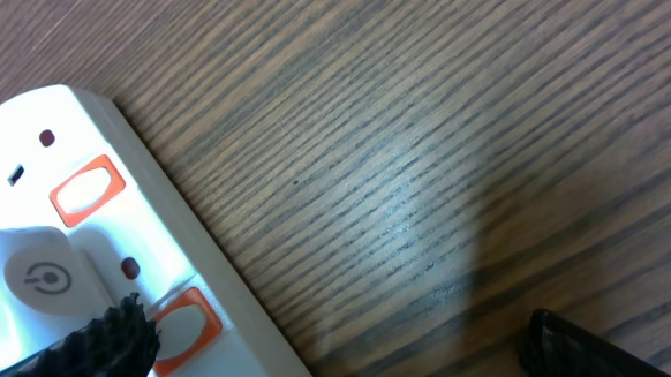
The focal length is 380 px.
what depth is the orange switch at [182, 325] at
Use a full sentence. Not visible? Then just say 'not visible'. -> The orange switch at [182, 325] appears at a camera distance of 10.6 cm.
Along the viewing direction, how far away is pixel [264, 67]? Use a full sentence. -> The depth at pixel [264, 67] is 12.8 cm.
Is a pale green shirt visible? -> No
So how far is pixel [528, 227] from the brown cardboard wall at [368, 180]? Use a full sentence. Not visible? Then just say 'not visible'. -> not visible
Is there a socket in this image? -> Yes
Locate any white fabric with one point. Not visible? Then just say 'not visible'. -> not visible
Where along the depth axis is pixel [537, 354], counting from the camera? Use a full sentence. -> The distance between the lens and pixel [537, 354] is 8.9 cm.
